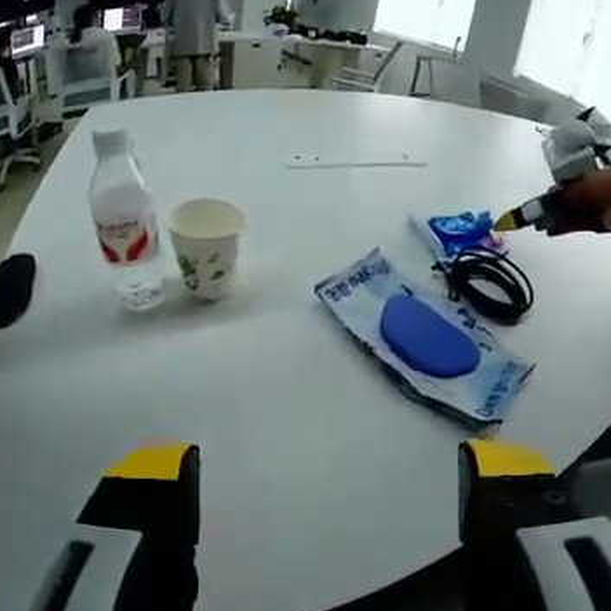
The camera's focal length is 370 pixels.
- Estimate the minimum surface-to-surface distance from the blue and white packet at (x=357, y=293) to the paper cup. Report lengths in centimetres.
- 7.8 centimetres
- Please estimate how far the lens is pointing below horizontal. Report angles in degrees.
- 46°
